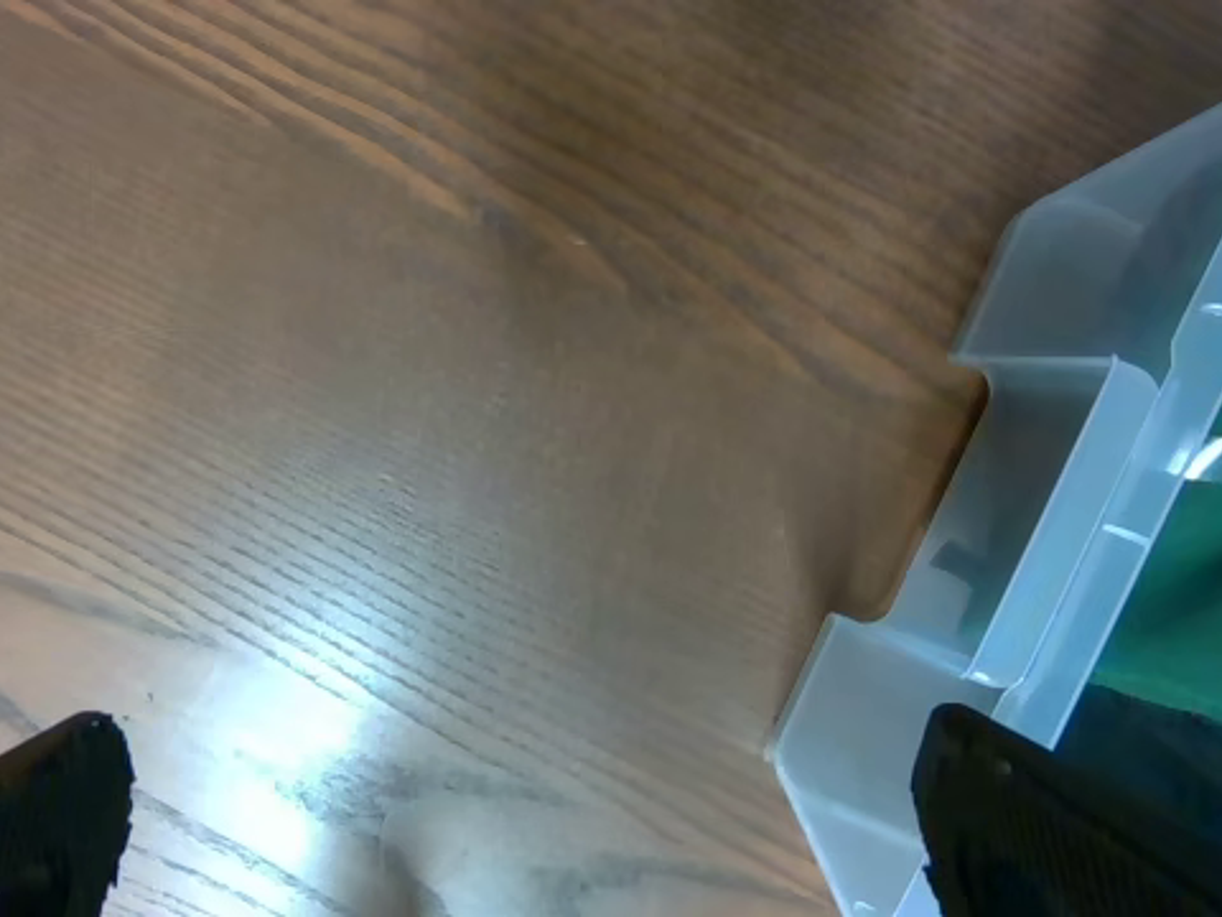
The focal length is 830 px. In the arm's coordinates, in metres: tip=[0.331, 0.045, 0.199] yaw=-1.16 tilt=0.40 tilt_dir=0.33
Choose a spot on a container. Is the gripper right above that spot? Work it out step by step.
Container: pixel (1141, 263)
Where the gripper would land: (480, 517)
Error right in the picture ≈ 0.193 m
Error up in the picture ≈ 0.084 m
Picture right, in the arm's axes = (cos(yaw), sin(yaw)) = (cos(-1.16), sin(-1.16)) = (0.399, -0.917)
Picture up, in the arm's axes = (-sin(yaw), cos(yaw)) = (0.917, 0.399)
Move = error right · picture right + error up · picture up = 0.193 · (0.399, -0.917) + 0.084 · (0.917, 0.399) = (0.154, -0.143) m
New position = tip + move = (0.331, 0.045) + (0.154, -0.143) = (0.485, -0.098) m
Length of the move = √(0.154² + (-0.143)²) = 0.210 m
Lined up (within 0.02 m)? 0.210 ≥ 0.02, so no
